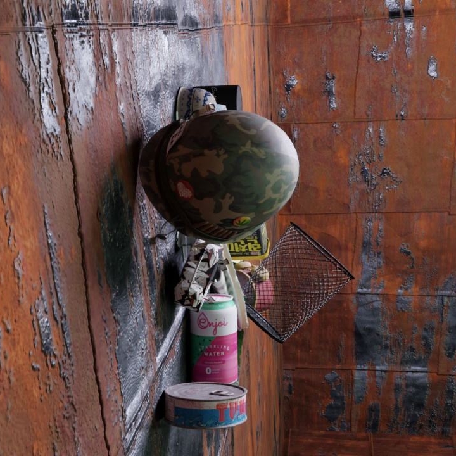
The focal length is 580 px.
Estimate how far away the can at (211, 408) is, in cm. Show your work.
Opposite edges: (164, 405), (246, 405)
Actual span across the view: about 12.9 cm
Apparent span = 246 - 164 = 82 px
Distance = focal length * actual span / apparent span = 580 * 12.9 / 82 = 91.2 cm
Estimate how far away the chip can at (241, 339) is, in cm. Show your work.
Opposite edges: (242, 310), (238, 384)
Actual span across the view: about 16.4 cm
Apparent span = sqrt((242 - 238)^2 + (384 - 310)^2) = 74 px
Distance = focal length * actual span / apparent span = 580 * 16.4 / 74 = 128.5 cm
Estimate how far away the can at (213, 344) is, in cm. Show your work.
Opposite edges: (213, 294), (214, 381)
Actual span across the view: about 16.5 cm
Apparent span = sqrt((214 - 213)^2 + (381 - 294)^2) = 87 px
Distance = focal length * actual span / apparent span = 580 * 16.5 / 87 = 110.0 cm
